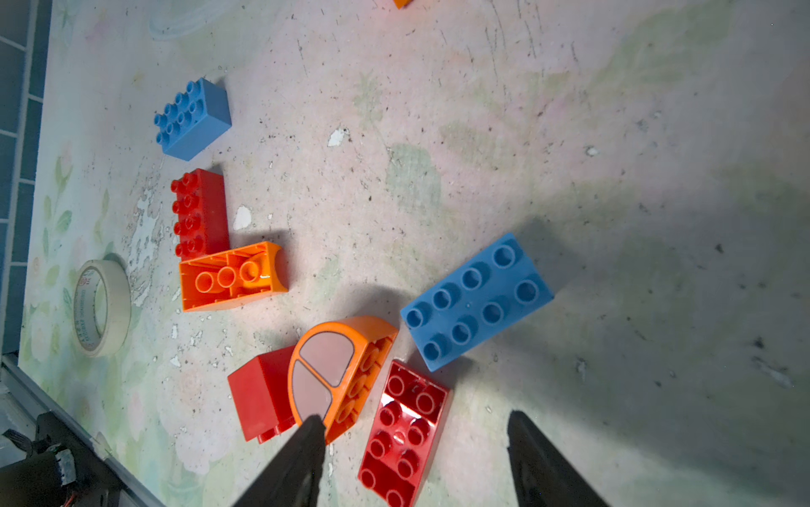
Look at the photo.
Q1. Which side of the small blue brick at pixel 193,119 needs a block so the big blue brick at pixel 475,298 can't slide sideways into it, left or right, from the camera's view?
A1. right

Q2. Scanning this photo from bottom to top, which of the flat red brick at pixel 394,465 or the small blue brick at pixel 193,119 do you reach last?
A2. the small blue brick

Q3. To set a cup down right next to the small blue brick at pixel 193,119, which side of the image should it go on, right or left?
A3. left

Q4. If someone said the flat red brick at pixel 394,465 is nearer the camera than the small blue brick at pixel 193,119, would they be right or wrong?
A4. right

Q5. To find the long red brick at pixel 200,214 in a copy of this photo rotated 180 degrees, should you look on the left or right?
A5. right

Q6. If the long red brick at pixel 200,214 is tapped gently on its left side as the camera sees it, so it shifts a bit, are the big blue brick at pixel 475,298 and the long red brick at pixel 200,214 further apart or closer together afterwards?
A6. closer together

